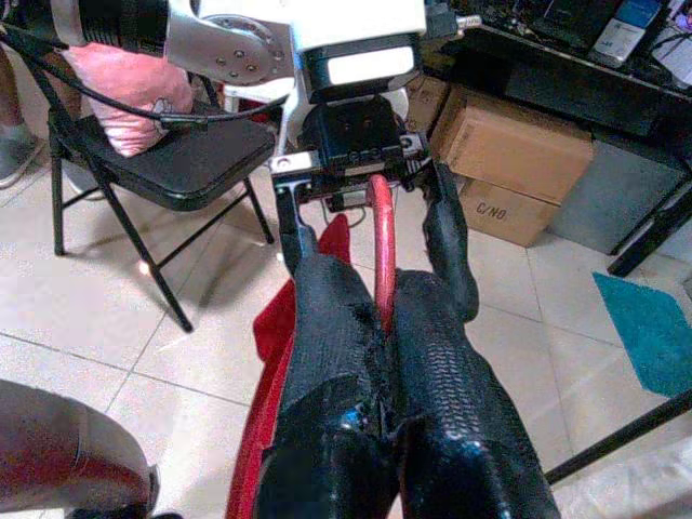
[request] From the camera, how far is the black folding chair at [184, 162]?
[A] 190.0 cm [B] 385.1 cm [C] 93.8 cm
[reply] [C] 93.8 cm
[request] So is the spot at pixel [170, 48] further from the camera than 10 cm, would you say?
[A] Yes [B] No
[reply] [A] Yes
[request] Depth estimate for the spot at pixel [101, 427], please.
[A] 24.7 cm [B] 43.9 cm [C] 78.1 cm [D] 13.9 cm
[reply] [B] 43.9 cm
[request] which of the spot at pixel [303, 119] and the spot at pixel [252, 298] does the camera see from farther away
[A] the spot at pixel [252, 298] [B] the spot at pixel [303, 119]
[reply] [A] the spot at pixel [252, 298]
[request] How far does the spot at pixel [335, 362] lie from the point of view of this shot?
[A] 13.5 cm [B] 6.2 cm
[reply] [B] 6.2 cm
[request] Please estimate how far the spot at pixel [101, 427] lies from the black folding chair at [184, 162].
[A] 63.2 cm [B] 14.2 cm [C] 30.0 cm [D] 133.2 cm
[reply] [A] 63.2 cm
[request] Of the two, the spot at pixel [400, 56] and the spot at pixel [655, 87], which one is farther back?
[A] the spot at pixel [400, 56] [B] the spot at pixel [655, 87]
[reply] [B] the spot at pixel [655, 87]
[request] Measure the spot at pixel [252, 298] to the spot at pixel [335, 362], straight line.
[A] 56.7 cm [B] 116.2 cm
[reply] [B] 116.2 cm
